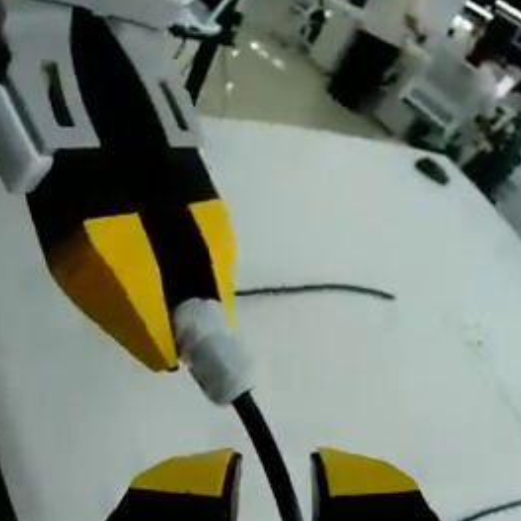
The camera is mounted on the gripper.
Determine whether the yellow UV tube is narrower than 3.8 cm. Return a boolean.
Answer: The camera can't see the yellow UV tube from here.
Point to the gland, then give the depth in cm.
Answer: column 208, row 346, 11.6 cm
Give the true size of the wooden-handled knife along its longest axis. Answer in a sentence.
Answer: I can't tell, because I don't see any wooden-handled knife.
